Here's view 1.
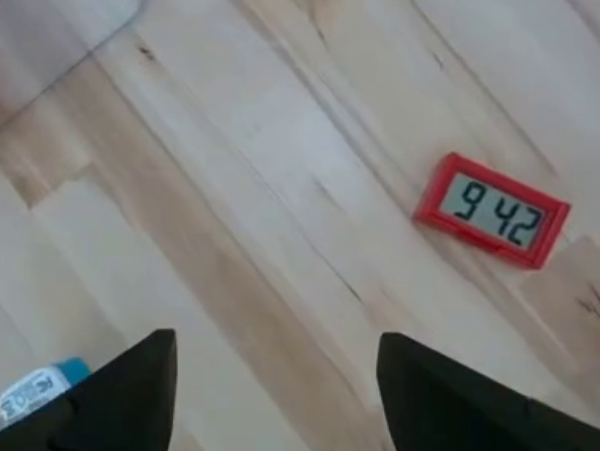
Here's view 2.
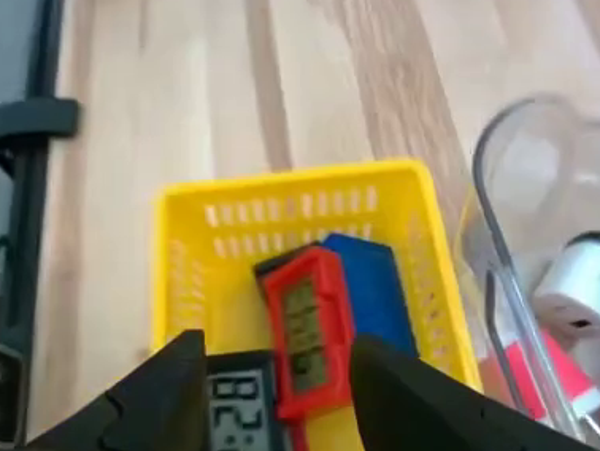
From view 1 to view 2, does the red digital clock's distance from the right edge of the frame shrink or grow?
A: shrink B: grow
B: grow
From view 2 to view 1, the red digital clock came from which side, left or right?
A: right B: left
B: left
